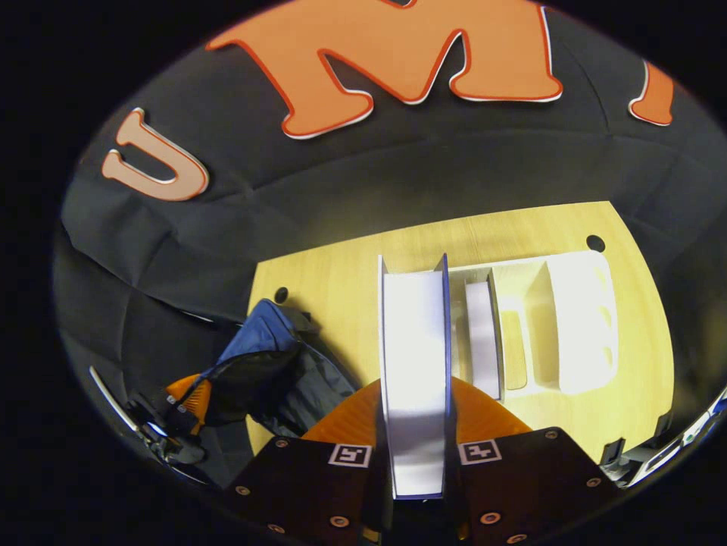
measured distance the white bookshelf at (571, 318) to the bag at (261, 357): 51.1 cm.
the book at (413, 341) depth from viewpoint: 11.4 cm.
the white bookshelf at (571, 318) z distance from camera: 23.9 cm.
the bag at (261, 357) observed depth: 39.3 cm.
